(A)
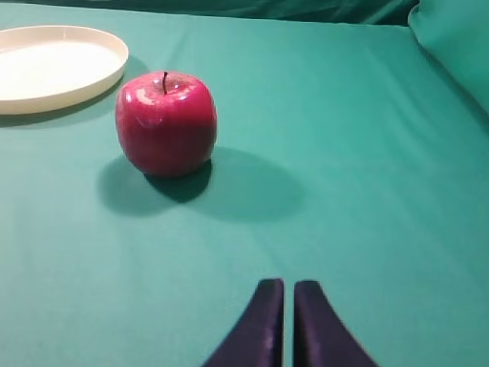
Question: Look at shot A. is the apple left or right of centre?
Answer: Left.

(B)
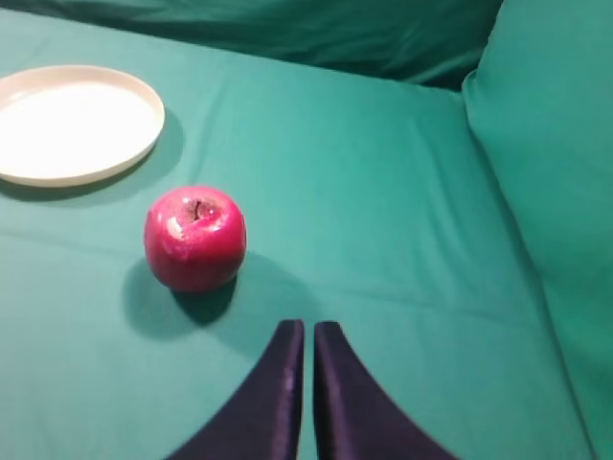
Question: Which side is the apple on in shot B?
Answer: Left.

